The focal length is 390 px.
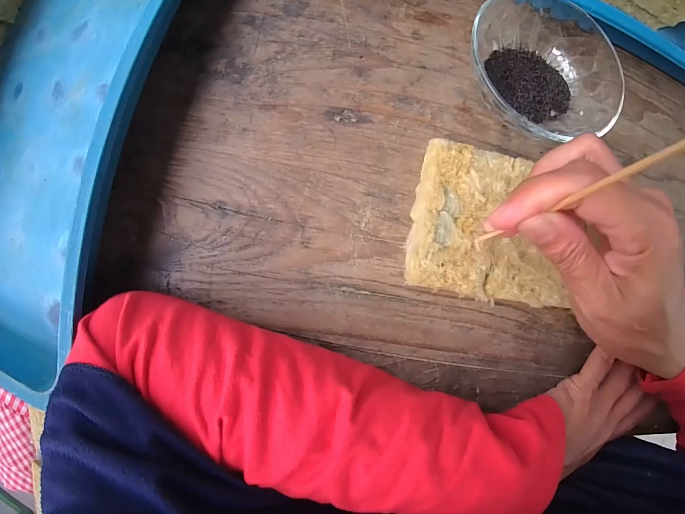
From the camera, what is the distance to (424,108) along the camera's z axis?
0.201 meters

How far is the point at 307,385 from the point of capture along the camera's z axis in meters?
0.148

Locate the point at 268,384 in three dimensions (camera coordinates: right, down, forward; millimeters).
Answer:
(-30, 49, 143)

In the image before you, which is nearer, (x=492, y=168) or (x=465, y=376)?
(x=492, y=168)

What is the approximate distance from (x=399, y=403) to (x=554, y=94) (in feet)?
0.630

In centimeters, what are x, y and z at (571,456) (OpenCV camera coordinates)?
(11.8, 10.8, 15.9)

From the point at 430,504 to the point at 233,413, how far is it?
9.5 cm

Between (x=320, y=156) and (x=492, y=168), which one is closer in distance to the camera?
(x=492, y=168)

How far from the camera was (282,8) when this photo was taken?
19.8cm

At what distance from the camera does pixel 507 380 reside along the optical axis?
202mm

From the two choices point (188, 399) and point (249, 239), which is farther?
point (249, 239)

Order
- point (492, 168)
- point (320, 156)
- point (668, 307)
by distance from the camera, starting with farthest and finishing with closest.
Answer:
point (320, 156)
point (492, 168)
point (668, 307)

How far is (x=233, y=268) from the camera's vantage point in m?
0.200

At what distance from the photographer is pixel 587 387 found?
16.9cm

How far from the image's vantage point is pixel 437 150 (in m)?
0.181

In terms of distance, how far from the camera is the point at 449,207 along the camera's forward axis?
180mm

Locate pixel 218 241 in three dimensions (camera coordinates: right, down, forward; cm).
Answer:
(-6.7, -0.8, 20.0)

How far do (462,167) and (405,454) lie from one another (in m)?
0.136

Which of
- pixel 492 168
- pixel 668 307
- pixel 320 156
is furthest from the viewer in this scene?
pixel 320 156

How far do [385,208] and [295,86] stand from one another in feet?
0.282

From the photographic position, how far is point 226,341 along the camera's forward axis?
0.150 m

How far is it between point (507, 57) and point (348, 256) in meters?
0.149

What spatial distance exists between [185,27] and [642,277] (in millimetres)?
276
